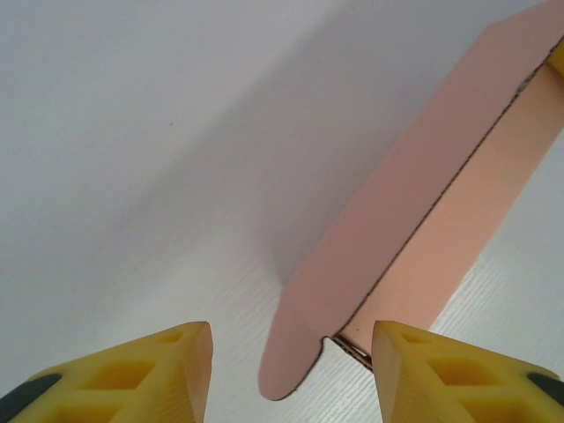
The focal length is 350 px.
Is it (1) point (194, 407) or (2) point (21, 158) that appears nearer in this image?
(1) point (194, 407)

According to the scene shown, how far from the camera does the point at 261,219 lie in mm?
230

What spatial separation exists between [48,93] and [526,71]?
258 millimetres

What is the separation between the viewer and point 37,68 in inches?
8.83

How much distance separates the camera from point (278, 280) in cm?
22.6

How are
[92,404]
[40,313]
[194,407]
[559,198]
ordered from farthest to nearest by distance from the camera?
[559,198]
[40,313]
[194,407]
[92,404]

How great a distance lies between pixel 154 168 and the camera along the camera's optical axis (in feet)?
0.742

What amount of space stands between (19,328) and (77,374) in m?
0.190

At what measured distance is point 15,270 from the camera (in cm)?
21.1

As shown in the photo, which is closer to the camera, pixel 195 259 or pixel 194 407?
pixel 194 407

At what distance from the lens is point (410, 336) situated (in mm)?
80

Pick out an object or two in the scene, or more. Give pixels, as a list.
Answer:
- box [414, 203]

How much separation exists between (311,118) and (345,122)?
0.081 ft

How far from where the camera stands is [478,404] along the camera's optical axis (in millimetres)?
57

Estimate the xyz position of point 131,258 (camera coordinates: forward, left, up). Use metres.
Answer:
(0.219, 0.094, -0.030)

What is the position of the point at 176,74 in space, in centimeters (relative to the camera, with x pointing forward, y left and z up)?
(23.4, 7.0, 9.3)

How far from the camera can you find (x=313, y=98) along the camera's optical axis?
0.243 m

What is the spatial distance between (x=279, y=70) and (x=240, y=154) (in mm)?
67
